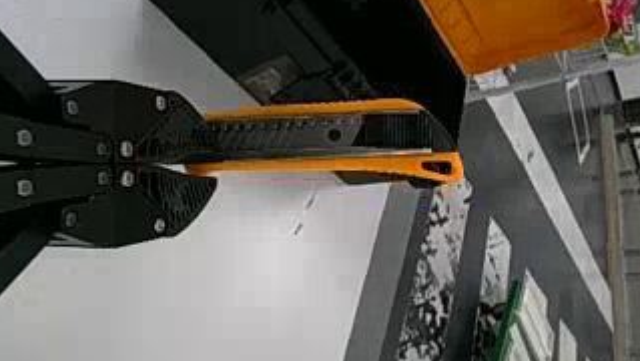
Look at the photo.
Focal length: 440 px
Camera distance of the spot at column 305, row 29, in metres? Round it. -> 0.36 metres
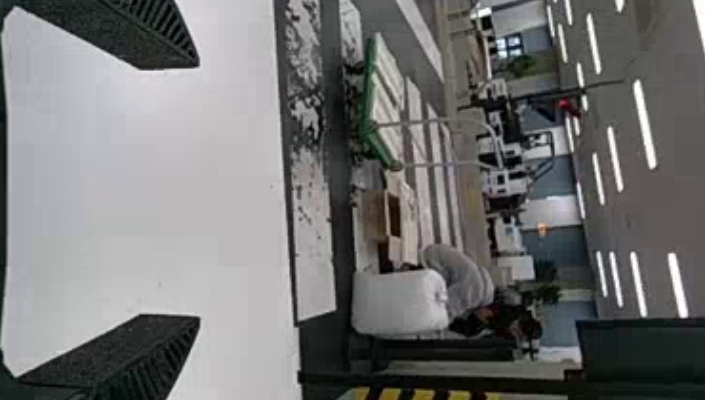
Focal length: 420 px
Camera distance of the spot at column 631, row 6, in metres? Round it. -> 5.66 metres
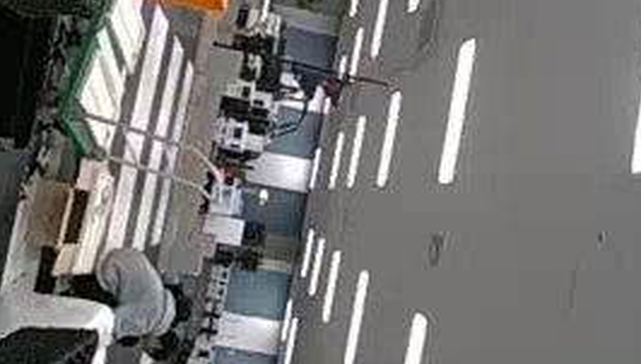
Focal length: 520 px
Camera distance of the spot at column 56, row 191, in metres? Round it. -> 2.63 metres
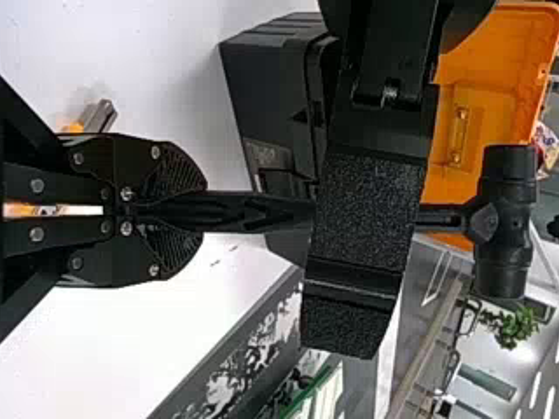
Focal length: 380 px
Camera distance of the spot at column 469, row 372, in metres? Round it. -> 9.34 metres
